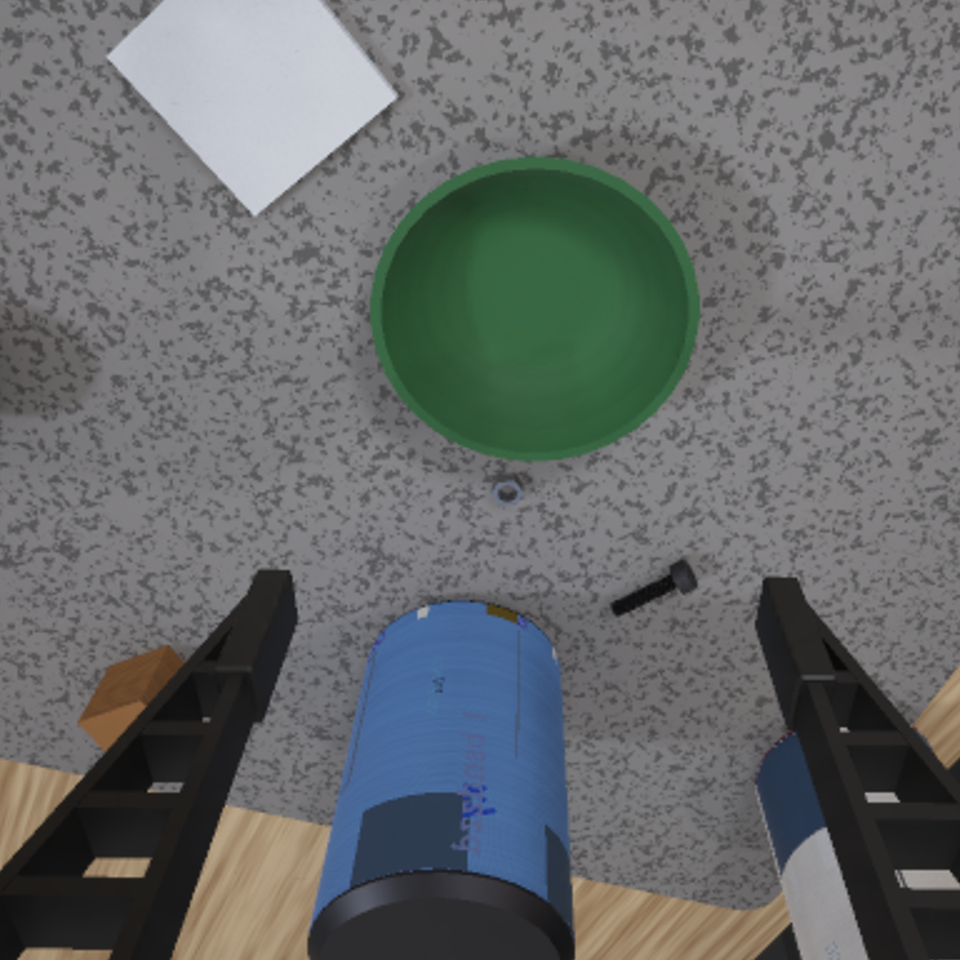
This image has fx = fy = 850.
For the TCP to reach the tile seen at 253,68, what translation is needed in the TCP frame, in centimeters? Just the number. Use signs: + is right and down and forward.
[-7.3, -7.7, 11.5]
gripper to the can seen at 451,828: go left or go right?
left
Aligning with the cube seen at 126,693. Lateral correction? Vertical correction, in centimeters? Just the number. Positive means right and down.
[-14.6, 13.3]
Looking at this frame, how far are the fingertips from the surface at 293,726, in centimeters? Just the number.
23.1
how far should the hand go to the side and up or down to be in front of the bowl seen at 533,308
In centimeters, please. Just the number. Use signs: + is right and down.
[0.1, -0.9]
Relative distance to fingertips: is the bolt or the nut closer?
nut
Given the wrist camera frame, should the end effector be moved up or down to point directly at the can seen at 451,828?
down
